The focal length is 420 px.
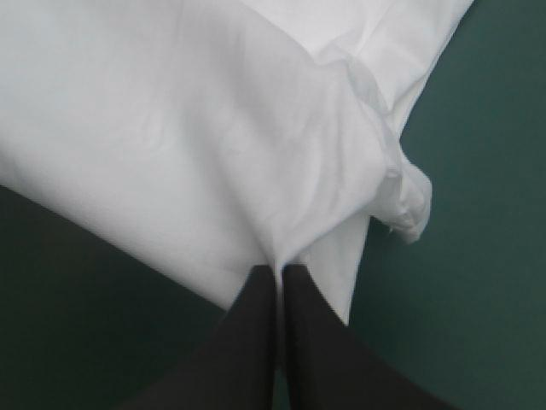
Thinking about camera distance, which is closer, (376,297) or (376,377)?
(376,377)

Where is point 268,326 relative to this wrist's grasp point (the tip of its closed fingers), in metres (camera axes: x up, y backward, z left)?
(0.002, 0.032, 0.002)

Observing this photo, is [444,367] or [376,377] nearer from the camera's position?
[376,377]

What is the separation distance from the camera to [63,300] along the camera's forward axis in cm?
23.4

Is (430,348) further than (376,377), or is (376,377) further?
(430,348)

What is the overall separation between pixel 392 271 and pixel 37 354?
0.637 feet

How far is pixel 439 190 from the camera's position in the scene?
220mm

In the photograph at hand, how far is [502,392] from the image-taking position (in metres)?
0.197

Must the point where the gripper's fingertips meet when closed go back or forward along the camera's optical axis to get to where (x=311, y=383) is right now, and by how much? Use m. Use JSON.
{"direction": "back", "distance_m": 0.056}

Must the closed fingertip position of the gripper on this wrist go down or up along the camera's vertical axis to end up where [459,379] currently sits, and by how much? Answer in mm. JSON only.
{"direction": "down", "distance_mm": 60}

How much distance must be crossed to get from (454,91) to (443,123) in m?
0.019

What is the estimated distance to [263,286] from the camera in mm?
103

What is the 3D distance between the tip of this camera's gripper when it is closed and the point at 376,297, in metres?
0.108

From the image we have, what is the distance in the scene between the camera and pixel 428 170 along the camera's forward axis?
8.78 inches

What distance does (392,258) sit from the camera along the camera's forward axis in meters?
0.216

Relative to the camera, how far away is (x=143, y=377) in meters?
0.221

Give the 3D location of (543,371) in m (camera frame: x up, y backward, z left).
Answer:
(-0.087, -0.197, -0.126)

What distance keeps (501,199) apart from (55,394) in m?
0.251

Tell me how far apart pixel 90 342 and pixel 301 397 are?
202mm

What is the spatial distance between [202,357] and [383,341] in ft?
0.515

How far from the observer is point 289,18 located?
0.233 m

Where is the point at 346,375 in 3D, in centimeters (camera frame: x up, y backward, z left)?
(-3.1, -6.8, -1.2)

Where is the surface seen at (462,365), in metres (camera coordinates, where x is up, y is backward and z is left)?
(-0.085, -0.202, -0.091)

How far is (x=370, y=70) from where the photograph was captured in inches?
8.62

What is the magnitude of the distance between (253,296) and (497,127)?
0.601 feet
